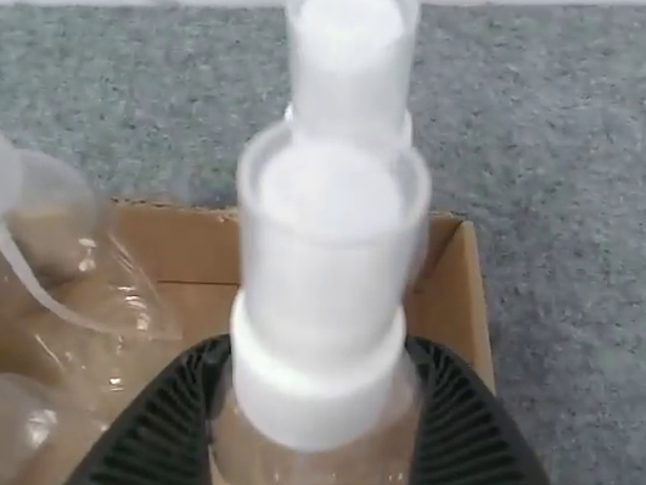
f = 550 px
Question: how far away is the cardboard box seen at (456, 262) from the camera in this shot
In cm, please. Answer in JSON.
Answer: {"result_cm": 20.0}

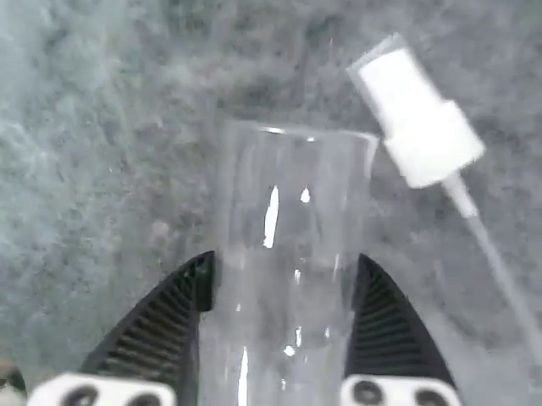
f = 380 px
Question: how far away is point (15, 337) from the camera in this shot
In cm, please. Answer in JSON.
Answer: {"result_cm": 14.7}

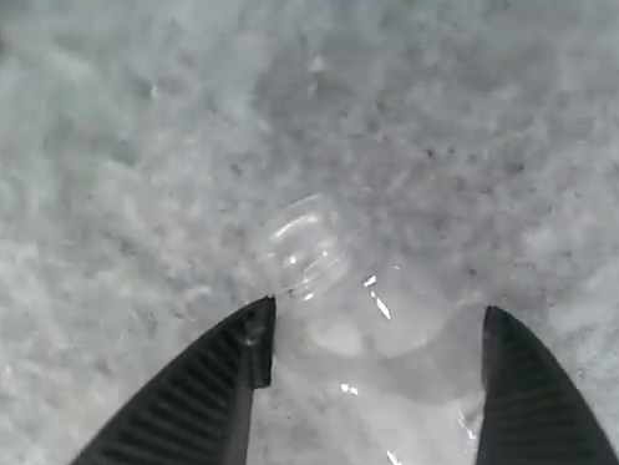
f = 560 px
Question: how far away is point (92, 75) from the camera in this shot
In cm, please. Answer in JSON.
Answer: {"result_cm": 12.6}

